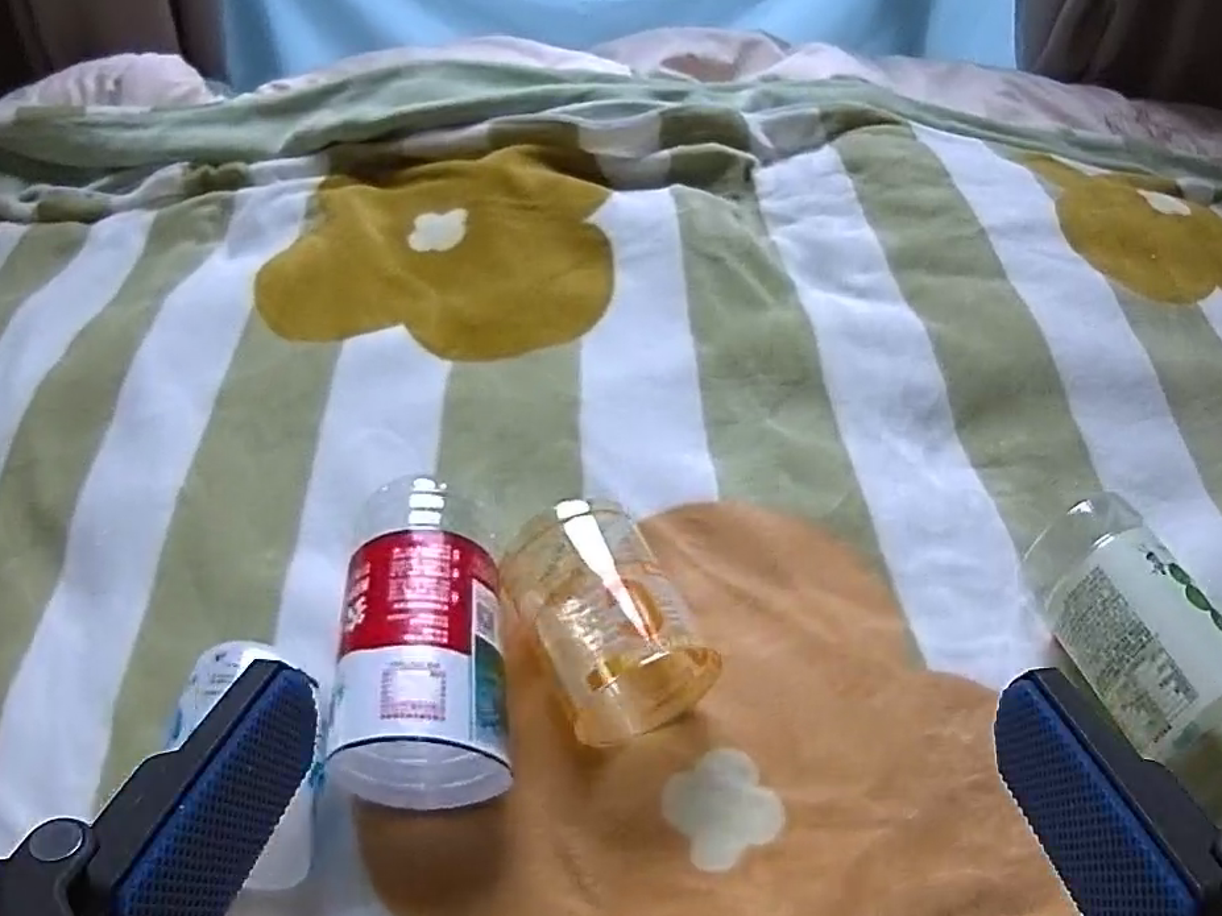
Q1. If this photo were cropped to just its right half, would most of the green-labelled bottle at (1142,630) survive the crop?
A1. yes

Q2. Which direction should the green-labelled bottle at (1142,630) be nudged, left or right, to bring it sideways toward the amber cup in the picture?
A2. left

Q3. In a horizontally flipped copy of this photo, which side would the amber cup be on compared with the red-labelled bottle at (421,663), left or right?
A3. left

Q4. Would the right arm have the shorter reach to the red-labelled bottle at (421,663), if arms stood at the photo's left and right edges?
A4. no

